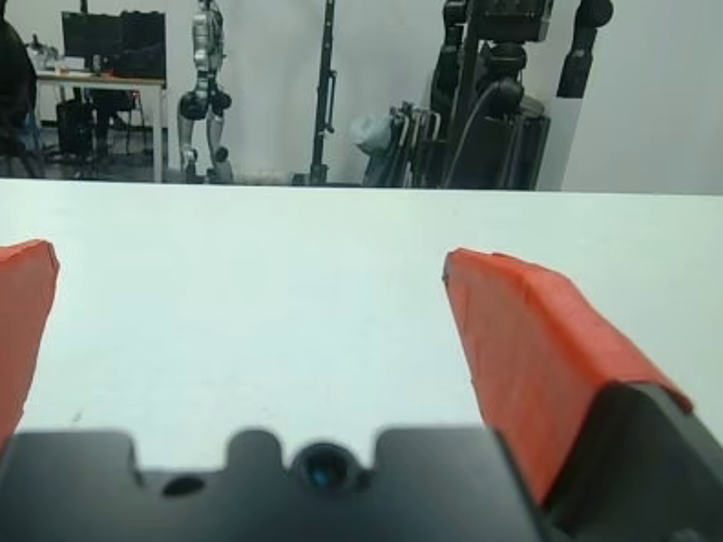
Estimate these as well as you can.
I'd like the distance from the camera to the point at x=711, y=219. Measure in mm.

The point at x=711, y=219 appears at a camera distance of 793 mm.

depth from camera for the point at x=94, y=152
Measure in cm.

The distance between the lens and the point at x=94, y=152 is 358.0 cm.

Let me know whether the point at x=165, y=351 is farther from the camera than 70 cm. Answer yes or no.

No

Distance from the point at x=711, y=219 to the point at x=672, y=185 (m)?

The distance of the point at x=672, y=185 from the point at x=711, y=219 is about 2.559 m.

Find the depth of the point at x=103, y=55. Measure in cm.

The point at x=103, y=55 has a depth from the camera of 334.5 cm.

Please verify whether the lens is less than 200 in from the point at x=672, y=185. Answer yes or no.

Yes

